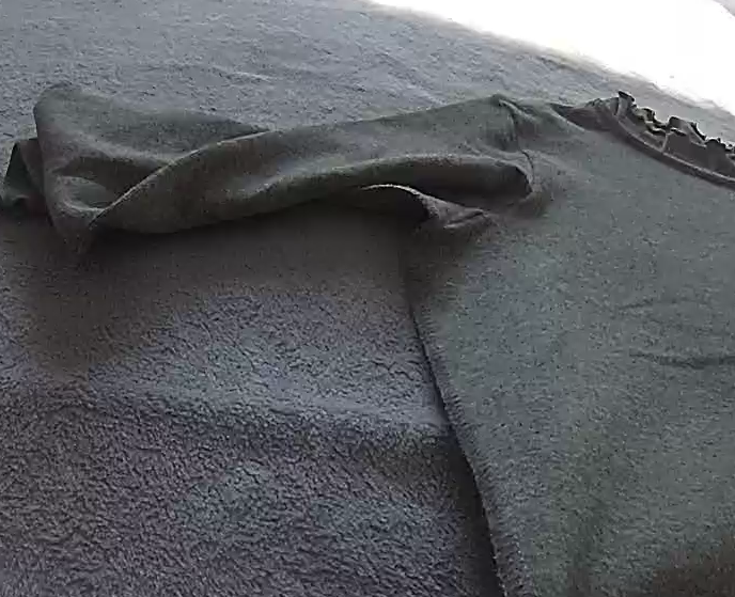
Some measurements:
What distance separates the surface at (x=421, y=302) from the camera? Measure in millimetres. It's 306mm away.
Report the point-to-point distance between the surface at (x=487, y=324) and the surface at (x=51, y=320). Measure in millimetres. ~161mm
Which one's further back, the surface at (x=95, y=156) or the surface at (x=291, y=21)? the surface at (x=291, y=21)
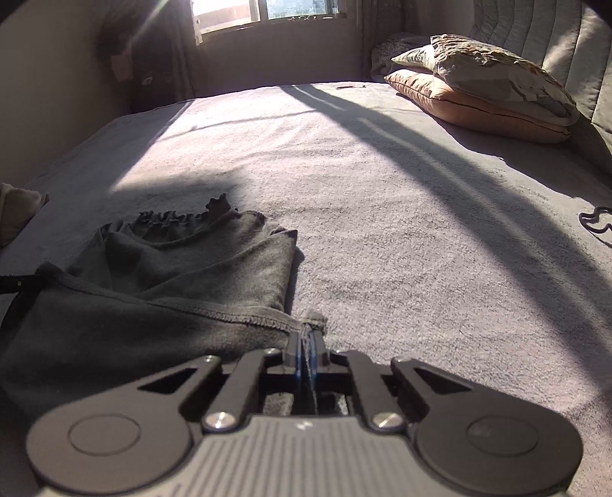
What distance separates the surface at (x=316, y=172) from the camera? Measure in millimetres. It's 377mm away.
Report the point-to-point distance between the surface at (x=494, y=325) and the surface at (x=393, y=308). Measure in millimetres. ~82mm
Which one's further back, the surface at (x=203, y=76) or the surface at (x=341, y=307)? the surface at (x=203, y=76)
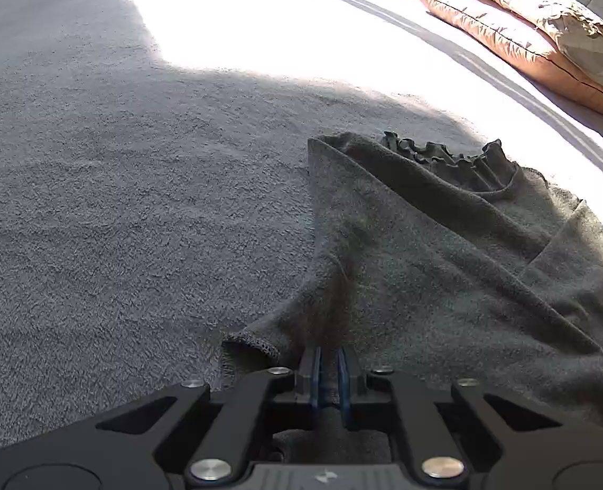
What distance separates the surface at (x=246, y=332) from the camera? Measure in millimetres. It's 161mm away.
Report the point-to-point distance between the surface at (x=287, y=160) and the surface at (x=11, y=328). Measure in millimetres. ~200mm
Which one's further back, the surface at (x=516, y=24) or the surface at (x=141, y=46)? the surface at (x=516, y=24)
